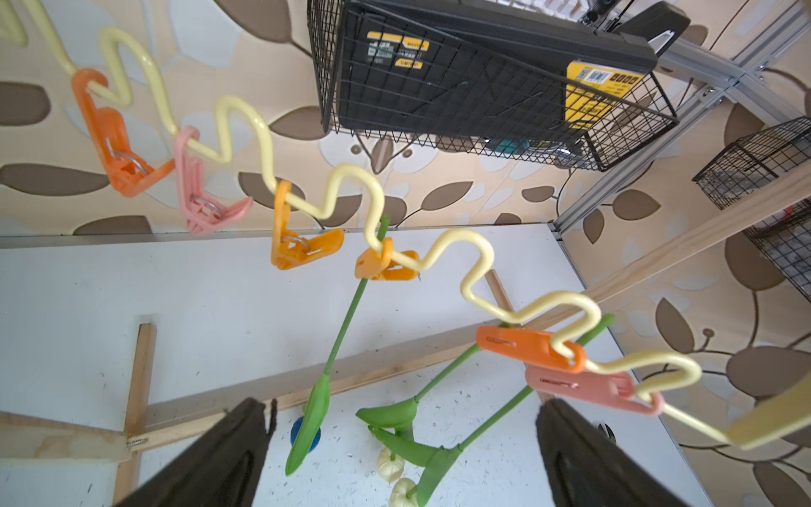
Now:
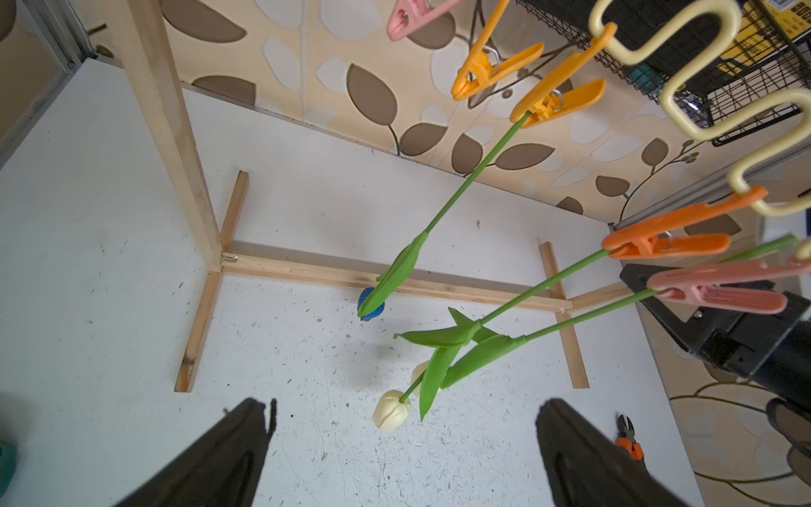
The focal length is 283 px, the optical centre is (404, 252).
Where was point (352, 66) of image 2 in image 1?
[241, 174]
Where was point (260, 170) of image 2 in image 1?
[166, 310]
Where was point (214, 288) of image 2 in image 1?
[129, 479]
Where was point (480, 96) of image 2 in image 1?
[383, 161]
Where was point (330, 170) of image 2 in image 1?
[248, 278]
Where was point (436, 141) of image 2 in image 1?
[356, 208]
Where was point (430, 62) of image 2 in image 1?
[319, 149]
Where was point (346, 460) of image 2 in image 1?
out of view
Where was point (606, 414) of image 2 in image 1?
hidden
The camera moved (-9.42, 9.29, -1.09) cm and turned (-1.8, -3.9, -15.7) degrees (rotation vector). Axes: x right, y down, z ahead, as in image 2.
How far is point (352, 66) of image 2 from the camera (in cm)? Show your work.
Match in image 1: (241, 174)
Lens distortion: small, but non-square pixels can throw off triangulation
Estimated depth ≈ 44.6 cm
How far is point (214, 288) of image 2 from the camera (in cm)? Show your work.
Match in image 1: (129, 479)
Lens distortion: small, but non-square pixels can throw off triangulation
Estimated depth ≈ 34.1 cm
